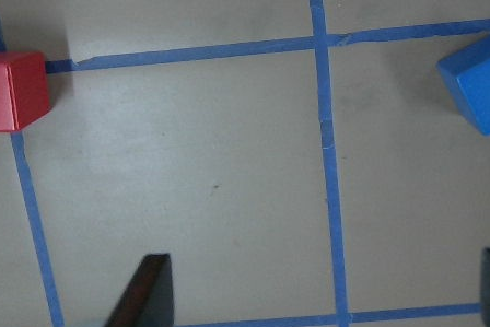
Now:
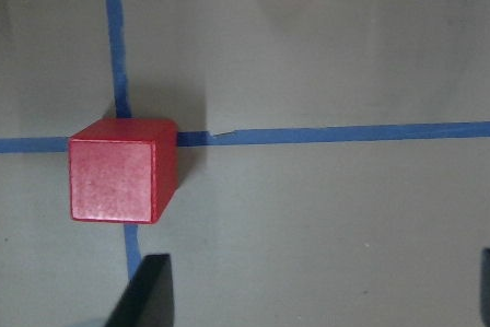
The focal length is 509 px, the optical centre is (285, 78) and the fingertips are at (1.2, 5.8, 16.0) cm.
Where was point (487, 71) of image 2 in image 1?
out of view
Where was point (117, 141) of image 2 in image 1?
out of view
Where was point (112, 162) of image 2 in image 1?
out of view
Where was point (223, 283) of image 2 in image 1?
[98, 185]
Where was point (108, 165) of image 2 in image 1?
out of view
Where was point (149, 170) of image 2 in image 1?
[8, 87]
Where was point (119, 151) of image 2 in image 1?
out of view
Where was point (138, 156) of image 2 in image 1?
out of view
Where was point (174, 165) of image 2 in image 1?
[44, 88]
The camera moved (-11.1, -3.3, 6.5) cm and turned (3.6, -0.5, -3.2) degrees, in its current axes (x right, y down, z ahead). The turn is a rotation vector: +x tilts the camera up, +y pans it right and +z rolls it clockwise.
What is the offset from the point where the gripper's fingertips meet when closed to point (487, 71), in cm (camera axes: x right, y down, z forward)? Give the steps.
Match in image 1: out of view, so can't triangulate
Estimated depth ≈ 31.6 cm
Right of the camera = (x - centre x) * depth / focal length = (487 - 285) * 31.6 / 509 = 12.5 cm
Down from the camera = (y - centre y) * depth / focal length = (71 - 78) * 31.6 / 509 = -0.4 cm
Offset = (right, down, depth) - fingertips = (12.5, -0.4, 31.6) - (1.2, 5.8, 16.0) = (11.3, -6.2, 15.6) cm
Between the fingers? no
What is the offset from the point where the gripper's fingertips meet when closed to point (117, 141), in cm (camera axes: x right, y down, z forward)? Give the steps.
Match in image 1: out of view, so can't triangulate
Estimated depth ≈ 28.0 cm
Right of the camera = (x - centre x) * depth / focal length = (117 - 285) * 28.0 / 509 = -9.2 cm
Down from the camera = (y - centre y) * depth / focal length = (141 - 78) * 28.0 / 509 = 3.5 cm
Offset = (right, down, depth) - fingertips = (-9.2, 3.5, 28.0) - (1.2, 5.8, 16.0) = (-10.4, -2.3, 12.0) cm
Between the fingers? no
